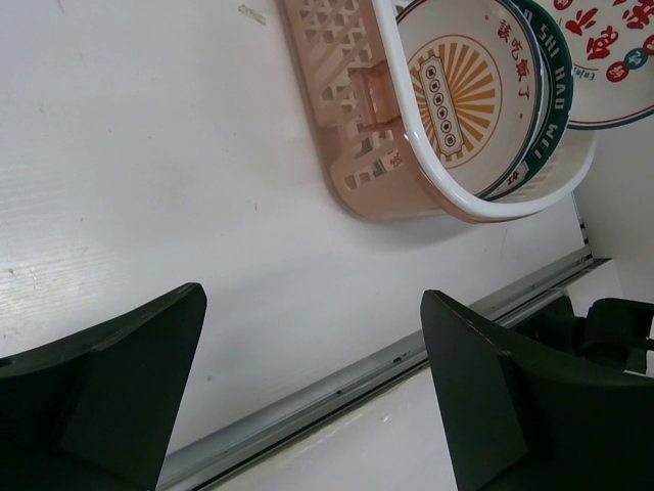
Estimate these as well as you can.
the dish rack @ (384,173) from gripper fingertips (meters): 0.22
